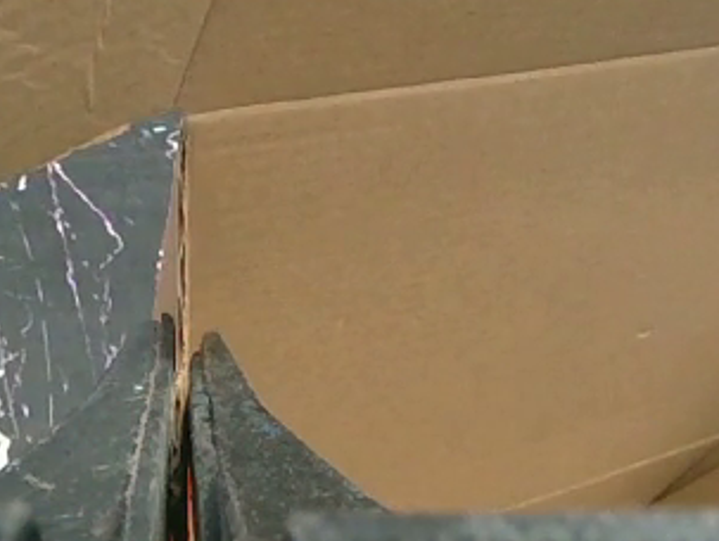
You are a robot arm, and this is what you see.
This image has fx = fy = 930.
Out of the surface at <504, 183> and the surface at <454, 39>, which is closer in? surface at <454, 39>
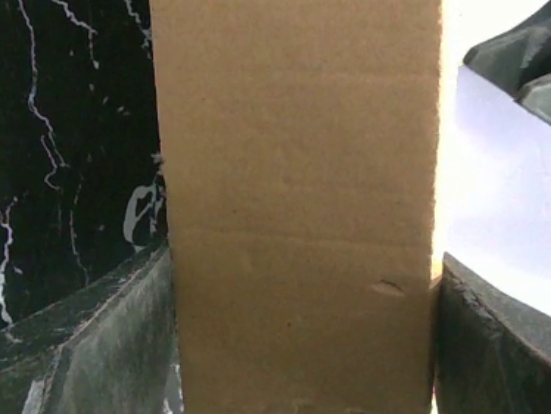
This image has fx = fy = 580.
Out of the surface at <127, 198> and the surface at <388, 352>, which is closer in? surface at <388, 352>
